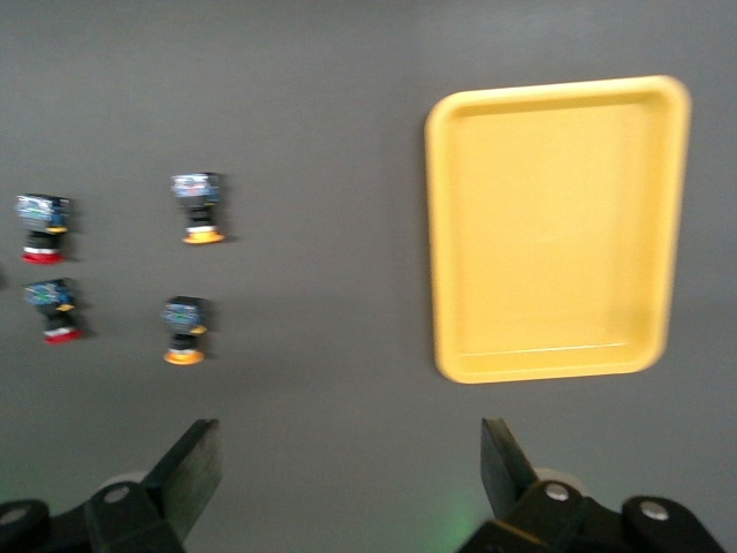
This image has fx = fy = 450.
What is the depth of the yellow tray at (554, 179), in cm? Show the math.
True span ≈ 33.4 cm
Edges: (556, 85), (569, 376)
Apparent span = √((569 − 556)² + (376 − 85)²) = 291 px
Depth = focal length × true span / apparent span = 450 × 33.4 / 291 = 51.6 cm
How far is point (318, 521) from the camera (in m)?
0.636
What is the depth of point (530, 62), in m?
0.464
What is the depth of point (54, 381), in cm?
58.0
